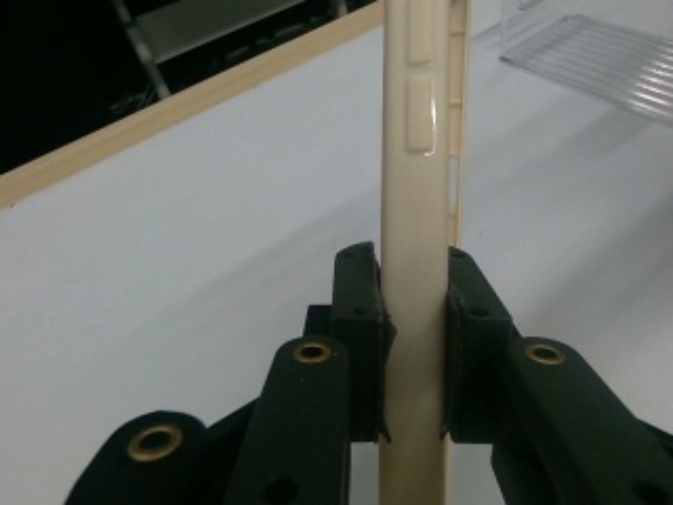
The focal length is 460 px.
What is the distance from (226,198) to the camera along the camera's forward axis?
11.79 inches

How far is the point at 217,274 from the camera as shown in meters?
0.258

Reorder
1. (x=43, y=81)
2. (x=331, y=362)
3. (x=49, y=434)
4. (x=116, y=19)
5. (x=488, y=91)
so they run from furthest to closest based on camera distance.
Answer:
(x=116, y=19) → (x=43, y=81) → (x=488, y=91) → (x=49, y=434) → (x=331, y=362)

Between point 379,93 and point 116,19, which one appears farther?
point 116,19

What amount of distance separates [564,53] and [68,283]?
37.6 cm

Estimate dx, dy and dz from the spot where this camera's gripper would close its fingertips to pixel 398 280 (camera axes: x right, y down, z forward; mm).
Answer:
(-4, -2, -32)

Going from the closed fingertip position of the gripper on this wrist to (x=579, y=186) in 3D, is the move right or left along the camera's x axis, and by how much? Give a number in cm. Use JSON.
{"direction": "right", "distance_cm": 12.1}

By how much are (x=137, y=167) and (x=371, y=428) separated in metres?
0.317

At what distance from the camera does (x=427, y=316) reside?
0.264ft

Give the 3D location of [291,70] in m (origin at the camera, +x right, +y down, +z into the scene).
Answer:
(-0.039, -0.158, 0.399)

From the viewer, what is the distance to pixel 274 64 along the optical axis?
0.433 meters

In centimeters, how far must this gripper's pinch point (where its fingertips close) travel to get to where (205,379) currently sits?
13.9

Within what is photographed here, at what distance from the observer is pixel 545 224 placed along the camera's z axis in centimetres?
23.7

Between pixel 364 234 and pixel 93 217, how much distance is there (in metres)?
0.187

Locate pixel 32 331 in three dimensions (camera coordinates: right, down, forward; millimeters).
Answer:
(-165, 43, 256)

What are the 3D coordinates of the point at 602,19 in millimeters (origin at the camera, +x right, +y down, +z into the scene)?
(216, -189, 357)

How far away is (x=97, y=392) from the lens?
0.223 m

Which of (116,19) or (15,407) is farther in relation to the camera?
(116,19)

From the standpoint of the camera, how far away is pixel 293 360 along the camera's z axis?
0.235 feet

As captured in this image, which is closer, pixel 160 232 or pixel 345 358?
pixel 345 358

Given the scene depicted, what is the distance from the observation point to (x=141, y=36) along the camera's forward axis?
1.467m

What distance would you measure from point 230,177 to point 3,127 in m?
1.271

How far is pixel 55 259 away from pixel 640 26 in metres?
0.451

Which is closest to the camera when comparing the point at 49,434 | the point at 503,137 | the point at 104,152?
the point at 49,434

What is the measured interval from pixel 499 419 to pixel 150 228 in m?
0.268

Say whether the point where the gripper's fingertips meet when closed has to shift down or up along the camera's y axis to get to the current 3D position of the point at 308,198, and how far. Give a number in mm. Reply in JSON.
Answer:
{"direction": "up", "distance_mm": 41}

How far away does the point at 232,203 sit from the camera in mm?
296
